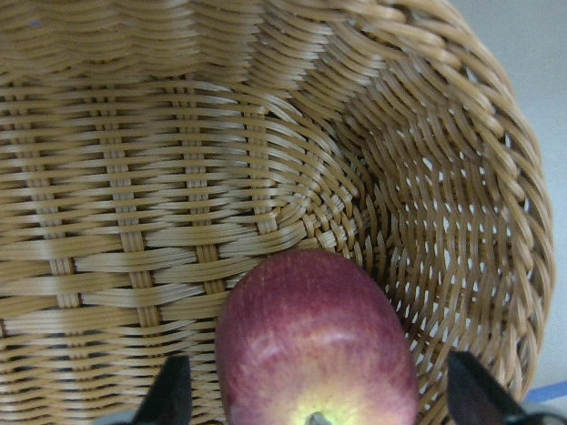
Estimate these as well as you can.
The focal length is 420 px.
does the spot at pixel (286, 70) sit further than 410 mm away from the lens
no
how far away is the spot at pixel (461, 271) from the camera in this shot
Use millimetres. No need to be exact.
179
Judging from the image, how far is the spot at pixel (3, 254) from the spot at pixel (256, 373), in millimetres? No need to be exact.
123
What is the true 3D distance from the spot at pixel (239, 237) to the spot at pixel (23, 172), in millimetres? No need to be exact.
93
